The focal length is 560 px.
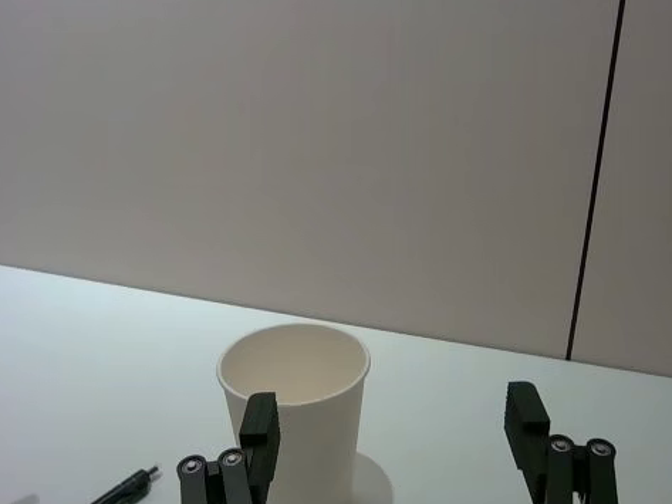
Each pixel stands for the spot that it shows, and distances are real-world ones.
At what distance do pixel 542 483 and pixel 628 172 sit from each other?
38.3cm

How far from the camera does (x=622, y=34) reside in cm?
41.0

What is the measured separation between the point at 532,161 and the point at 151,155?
392mm

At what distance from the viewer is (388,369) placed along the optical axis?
52.1 centimetres

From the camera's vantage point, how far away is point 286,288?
611mm

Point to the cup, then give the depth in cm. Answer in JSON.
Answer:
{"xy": [311, 425], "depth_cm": 29.8}

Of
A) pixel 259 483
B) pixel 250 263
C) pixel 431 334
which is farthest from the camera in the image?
pixel 250 263

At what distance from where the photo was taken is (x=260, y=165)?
56.8 centimetres

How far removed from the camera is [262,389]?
36.6 cm

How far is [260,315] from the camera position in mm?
620

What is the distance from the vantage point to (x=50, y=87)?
618 mm

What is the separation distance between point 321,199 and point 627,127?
283mm

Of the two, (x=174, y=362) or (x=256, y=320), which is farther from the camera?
(x=256, y=320)

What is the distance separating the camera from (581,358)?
1.701 ft

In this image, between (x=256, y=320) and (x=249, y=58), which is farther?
(x=256, y=320)

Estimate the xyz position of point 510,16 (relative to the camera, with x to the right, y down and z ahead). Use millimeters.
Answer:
(140, -190, 436)

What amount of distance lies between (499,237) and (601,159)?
0.111 m

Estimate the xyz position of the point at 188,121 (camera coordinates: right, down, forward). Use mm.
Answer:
(-150, -133, 578)
